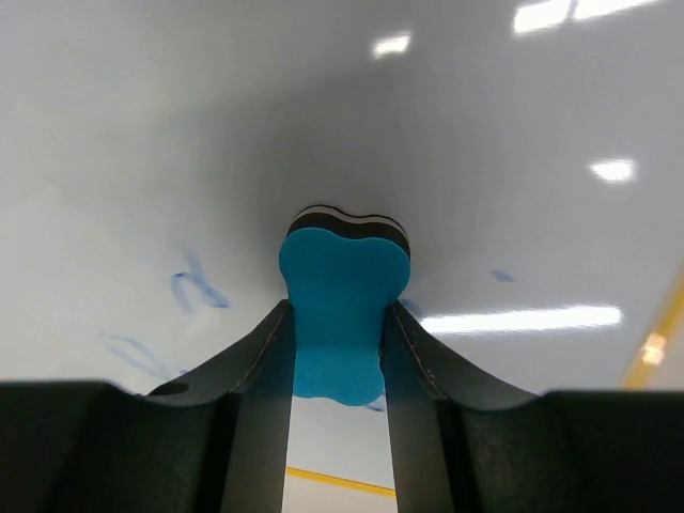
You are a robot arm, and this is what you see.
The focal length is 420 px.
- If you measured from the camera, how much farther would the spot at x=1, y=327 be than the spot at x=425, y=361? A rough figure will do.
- Approximately 12 centimetres
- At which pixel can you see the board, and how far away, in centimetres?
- x=160, y=139, 14 centimetres
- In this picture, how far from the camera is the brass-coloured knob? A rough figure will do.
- Brass-coloured knob not visible
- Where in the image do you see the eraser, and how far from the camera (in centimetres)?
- x=342, y=310, 13 centimetres
